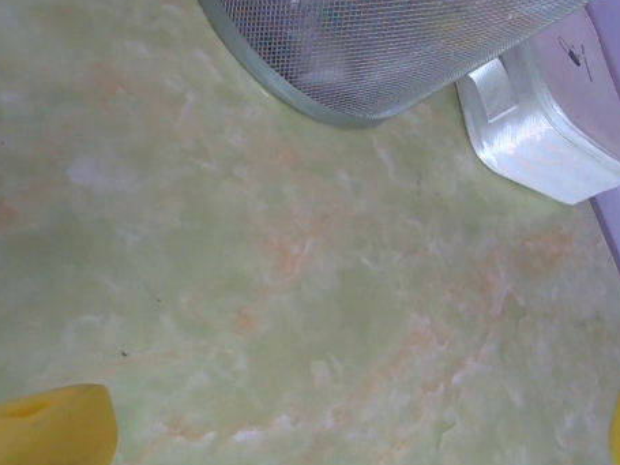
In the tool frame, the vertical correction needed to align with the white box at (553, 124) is 0.094m down.
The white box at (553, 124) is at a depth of 0.483m.
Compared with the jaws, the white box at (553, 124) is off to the right.
